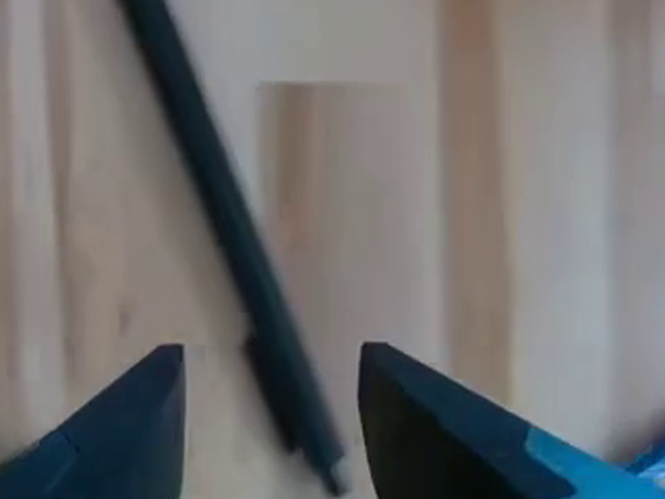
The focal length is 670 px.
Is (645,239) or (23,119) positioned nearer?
(23,119)

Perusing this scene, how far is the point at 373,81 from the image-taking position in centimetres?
16.2

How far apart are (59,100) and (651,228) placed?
150mm

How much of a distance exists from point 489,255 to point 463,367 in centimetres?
2.8

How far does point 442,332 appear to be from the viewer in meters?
0.17

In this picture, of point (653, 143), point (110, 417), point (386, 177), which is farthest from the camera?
point (653, 143)

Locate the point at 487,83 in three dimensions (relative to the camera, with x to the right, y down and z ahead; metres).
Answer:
(0.036, -0.040, 0.171)

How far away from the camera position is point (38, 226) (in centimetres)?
14.1

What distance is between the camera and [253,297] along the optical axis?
153 millimetres

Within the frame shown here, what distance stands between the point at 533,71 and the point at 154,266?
10.3cm

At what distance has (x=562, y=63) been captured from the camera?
0.18m

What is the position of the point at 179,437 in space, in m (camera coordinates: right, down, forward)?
(-0.021, 0.026, 0.089)

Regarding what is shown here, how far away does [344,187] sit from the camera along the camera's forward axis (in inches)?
6.37

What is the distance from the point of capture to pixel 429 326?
17.1cm

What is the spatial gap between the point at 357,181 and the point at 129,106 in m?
0.06

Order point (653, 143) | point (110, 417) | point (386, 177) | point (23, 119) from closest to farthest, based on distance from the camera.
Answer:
point (110, 417) → point (23, 119) → point (386, 177) → point (653, 143)

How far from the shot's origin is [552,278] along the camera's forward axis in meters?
0.18

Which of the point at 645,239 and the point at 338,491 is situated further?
the point at 645,239

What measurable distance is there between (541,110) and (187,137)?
0.288 feet

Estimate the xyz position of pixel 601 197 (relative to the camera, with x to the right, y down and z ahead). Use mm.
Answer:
(66, -13, 182)

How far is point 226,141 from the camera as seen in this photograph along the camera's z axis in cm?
15.2

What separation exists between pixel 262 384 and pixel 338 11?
3.50 inches

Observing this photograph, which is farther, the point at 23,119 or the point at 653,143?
the point at 653,143
